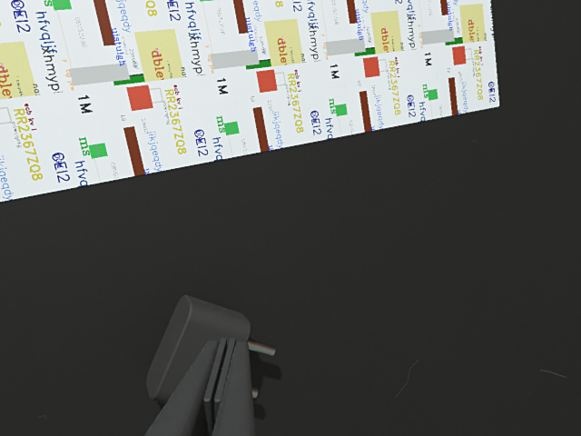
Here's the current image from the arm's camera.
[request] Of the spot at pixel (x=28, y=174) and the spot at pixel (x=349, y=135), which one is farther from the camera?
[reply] The spot at pixel (x=349, y=135).
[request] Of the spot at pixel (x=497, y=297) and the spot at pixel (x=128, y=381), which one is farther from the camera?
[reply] The spot at pixel (x=497, y=297).
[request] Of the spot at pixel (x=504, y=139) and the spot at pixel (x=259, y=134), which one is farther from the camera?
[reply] The spot at pixel (x=504, y=139).
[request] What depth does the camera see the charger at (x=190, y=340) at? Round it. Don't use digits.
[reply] Seventeen centimetres.
